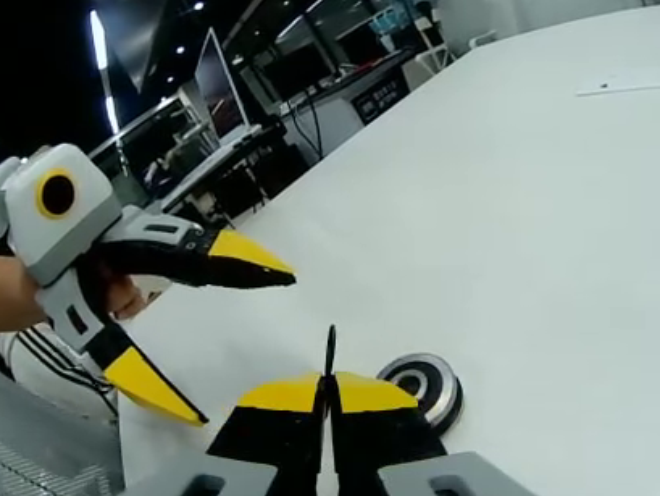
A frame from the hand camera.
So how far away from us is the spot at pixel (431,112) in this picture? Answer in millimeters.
About 523 mm
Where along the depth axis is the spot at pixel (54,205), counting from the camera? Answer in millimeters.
About 143 mm
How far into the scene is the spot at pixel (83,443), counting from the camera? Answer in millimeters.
About 207 mm
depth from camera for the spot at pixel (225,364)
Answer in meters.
About 0.26 m
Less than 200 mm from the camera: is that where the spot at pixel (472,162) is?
Nope
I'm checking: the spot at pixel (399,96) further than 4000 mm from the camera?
Nope
